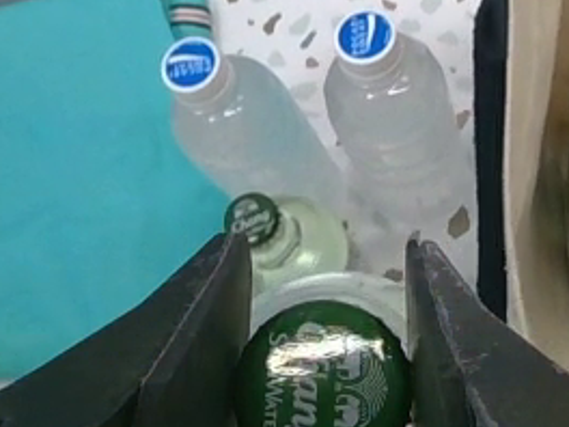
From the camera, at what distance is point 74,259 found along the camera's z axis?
592 millimetres

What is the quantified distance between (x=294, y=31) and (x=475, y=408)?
57.0 centimetres

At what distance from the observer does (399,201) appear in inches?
20.02

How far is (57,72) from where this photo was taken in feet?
2.067

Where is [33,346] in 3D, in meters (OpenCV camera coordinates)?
(-0.162, 0.084, 0.579)

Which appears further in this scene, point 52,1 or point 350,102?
point 52,1

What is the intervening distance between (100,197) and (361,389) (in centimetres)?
49.6

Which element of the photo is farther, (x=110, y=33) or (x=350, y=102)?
(x=110, y=33)

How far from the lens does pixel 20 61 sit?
0.640 meters

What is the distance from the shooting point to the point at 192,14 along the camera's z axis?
2.059ft

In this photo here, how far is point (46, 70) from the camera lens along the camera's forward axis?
2.077 ft

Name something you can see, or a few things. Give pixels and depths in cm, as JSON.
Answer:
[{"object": "green-capped bottle", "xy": [322, 397], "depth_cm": 12.6}]

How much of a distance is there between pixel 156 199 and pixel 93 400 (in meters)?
0.510

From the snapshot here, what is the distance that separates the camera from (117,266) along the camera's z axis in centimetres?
58.4

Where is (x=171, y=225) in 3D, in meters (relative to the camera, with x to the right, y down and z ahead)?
(-0.075, 0.007, 0.582)

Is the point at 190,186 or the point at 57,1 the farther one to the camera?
the point at 57,1

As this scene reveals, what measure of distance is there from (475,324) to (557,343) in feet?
1.271

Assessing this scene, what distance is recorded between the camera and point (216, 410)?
0.124 m
